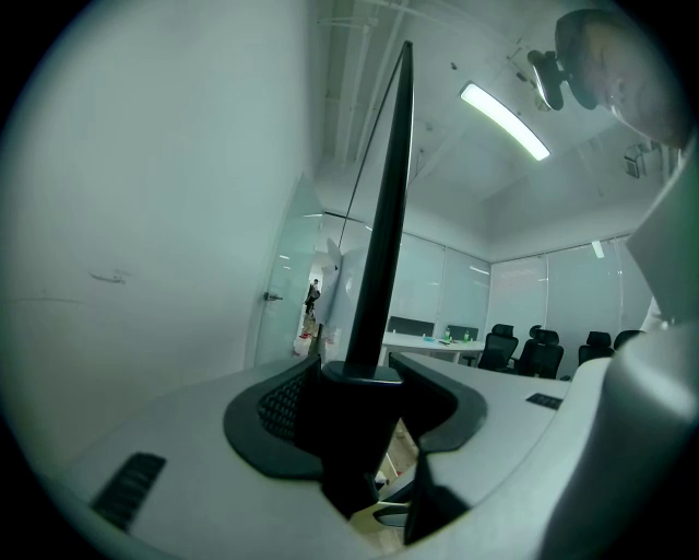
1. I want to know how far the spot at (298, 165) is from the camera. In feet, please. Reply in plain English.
I'd say 5.0 feet.
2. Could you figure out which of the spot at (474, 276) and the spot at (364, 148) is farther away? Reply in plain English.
That's the spot at (474, 276).
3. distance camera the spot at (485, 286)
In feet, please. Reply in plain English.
Estimated at 8.0 feet.
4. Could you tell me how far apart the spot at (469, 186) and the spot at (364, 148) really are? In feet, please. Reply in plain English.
Just about 6.3 feet.
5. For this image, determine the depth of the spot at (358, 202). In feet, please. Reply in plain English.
Estimated at 7.4 feet.
